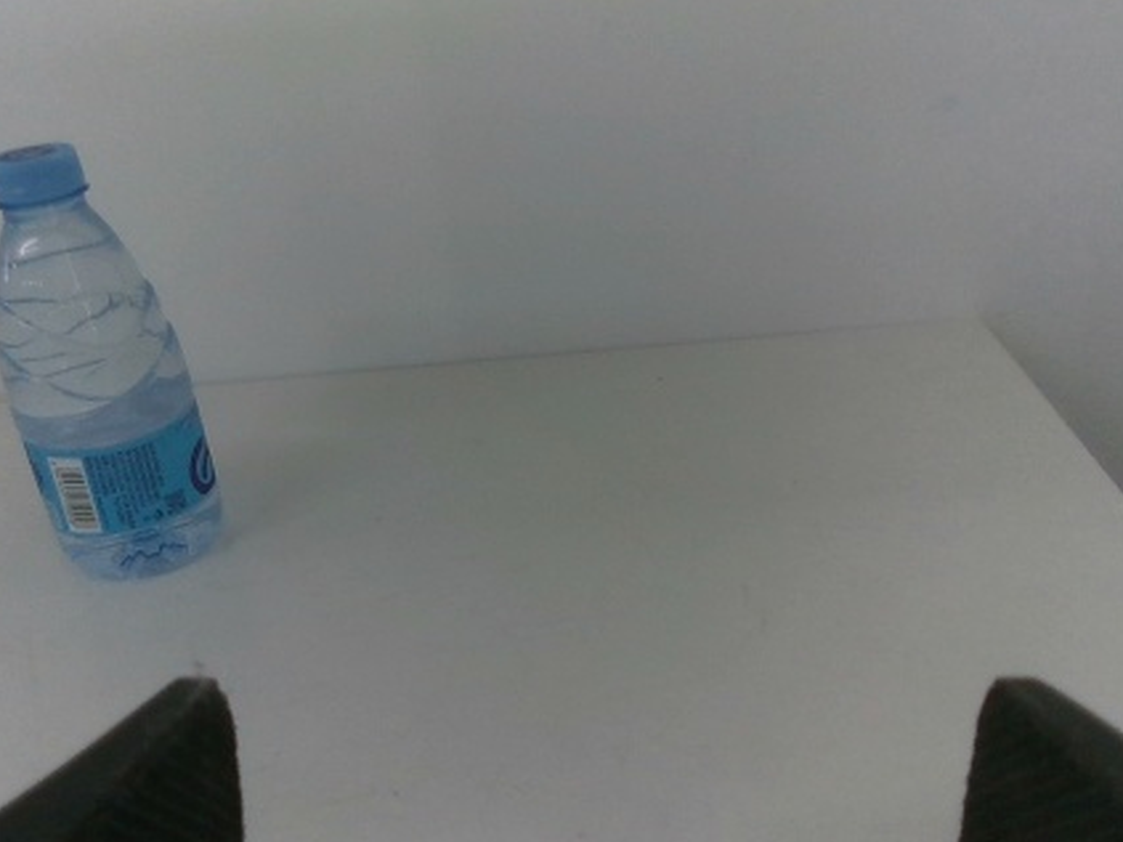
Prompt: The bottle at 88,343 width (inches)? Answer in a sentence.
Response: Width-wise, the bottle at 88,343 comes in at 2.5 in.

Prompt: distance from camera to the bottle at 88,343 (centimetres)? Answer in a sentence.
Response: From where the picture was taken, the bottle at 88,343 is about 43.9 cm away.

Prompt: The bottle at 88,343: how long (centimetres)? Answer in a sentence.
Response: At full length, the bottle at 88,343 measures close to 16.7 cm.

